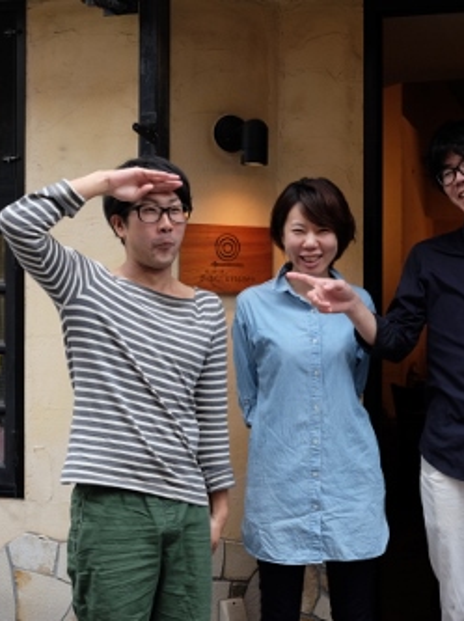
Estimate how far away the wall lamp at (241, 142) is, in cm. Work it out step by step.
Edge pixels: (213, 138), (268, 138)
Actual span ≈ 15.9 cm
Apparent span = 268 - 213 = 55 px
Focal length ≈ 1060 px
Distance from the camera = focal length × actual span / apparent span = 1060 × 15.9 / 55 = 306.4 cm
